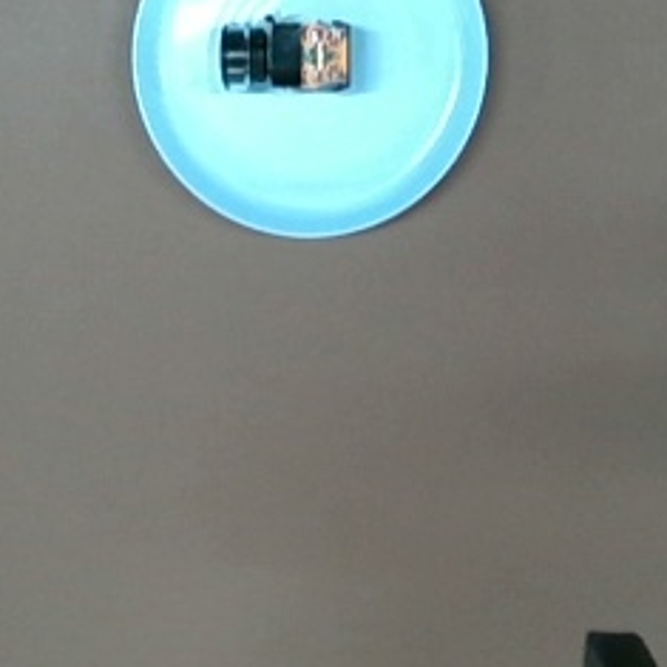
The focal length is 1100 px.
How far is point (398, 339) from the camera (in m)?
0.61
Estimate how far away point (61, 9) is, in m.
0.59
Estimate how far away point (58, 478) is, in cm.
64.1
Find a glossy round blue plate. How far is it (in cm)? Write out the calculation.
Position in the image: (293, 163)
Edge pixels: (134, 56), (486, 56)
Span in the image = 486 − 134 = 352 px
Physical span ≈ 18.4 cm
Distance from the camera = focal length × physical span / span in the image = 1100 × 18.4 / 352 = 57.5 cm
